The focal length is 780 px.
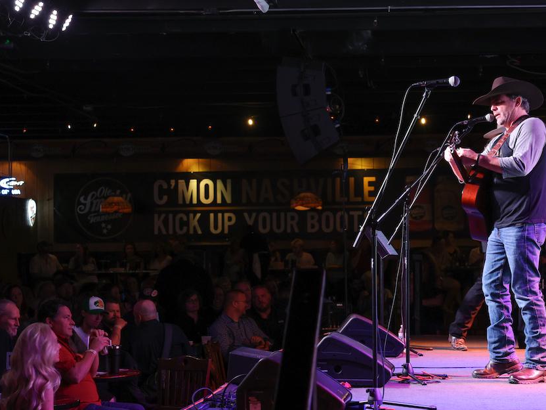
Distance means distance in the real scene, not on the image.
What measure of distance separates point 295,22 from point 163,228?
10111 millimetres

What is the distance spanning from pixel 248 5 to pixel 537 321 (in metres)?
4.88

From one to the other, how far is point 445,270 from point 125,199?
26.5ft

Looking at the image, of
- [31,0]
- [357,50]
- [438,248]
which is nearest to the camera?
[31,0]

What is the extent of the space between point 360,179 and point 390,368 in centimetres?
1322

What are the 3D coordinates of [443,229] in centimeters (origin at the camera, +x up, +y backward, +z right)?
(-54, -1696, 374)

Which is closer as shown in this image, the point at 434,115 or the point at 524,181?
the point at 524,181

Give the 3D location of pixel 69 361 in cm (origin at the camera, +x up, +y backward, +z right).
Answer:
(-98, -490, -127)

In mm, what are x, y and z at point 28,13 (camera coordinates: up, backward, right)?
(1815, -7441, -2317)

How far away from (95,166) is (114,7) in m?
10.4

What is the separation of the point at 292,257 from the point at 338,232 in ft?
4.87

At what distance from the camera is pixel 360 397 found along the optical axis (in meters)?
4.01

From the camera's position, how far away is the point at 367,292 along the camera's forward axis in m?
11.9

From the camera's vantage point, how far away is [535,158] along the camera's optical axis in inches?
165

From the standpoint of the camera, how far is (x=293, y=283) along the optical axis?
1.79m

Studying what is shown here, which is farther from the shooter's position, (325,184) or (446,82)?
(325,184)

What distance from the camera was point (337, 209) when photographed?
1747 cm

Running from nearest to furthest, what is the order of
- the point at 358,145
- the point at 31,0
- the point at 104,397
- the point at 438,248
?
the point at 104,397
the point at 31,0
the point at 438,248
the point at 358,145

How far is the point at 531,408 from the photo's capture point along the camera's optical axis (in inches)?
139

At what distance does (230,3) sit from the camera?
793 cm

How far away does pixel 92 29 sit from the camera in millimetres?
8466

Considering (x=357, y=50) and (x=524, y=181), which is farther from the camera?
(x=357, y=50)

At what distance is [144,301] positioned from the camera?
6.88 meters
